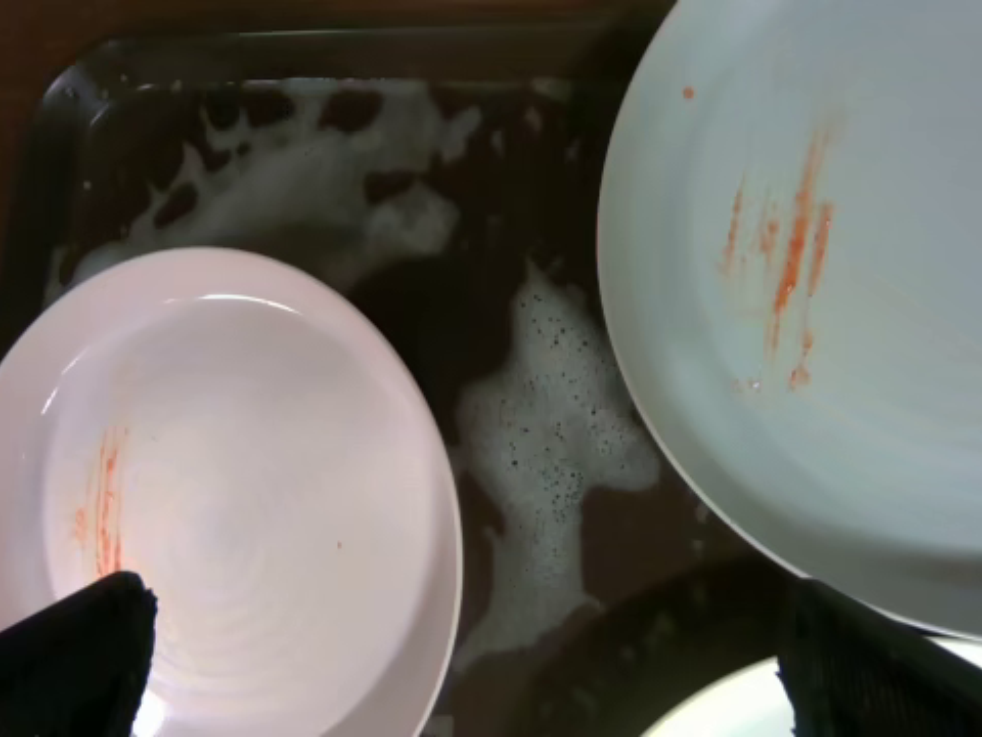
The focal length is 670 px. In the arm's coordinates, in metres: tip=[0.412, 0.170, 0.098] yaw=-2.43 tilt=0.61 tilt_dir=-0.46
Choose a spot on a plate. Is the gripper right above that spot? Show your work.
Plate: at (203, 451)
Where the gripper would land: (556, 528)
Gap right in the image ≈ -0.120 m
Gap up in the image ≈ 0.022 m
Image right, in the arm's axes = (cos(yaw), sin(yaw)) = (cos(-2.43), sin(-2.43)) = (-0.757, -0.653)
Image up, in the arm's axes = (-sin(yaw), cos(yaw)) = (0.653, -0.757)
Move = gap right × image right + gap up × image up = -0.120 × (-0.757, -0.653) + 0.022 × (0.653, -0.757) = (0.105, 0.062) m
Goal = tip + move = (0.412, 0.170) + (0.105, 0.062) = (0.517, 0.232) m
Distance to move = √(0.105² + 0.062²) = 0.122 m
Lined up (within 0.02 m)? 0.122 ≥ 0.02, so no
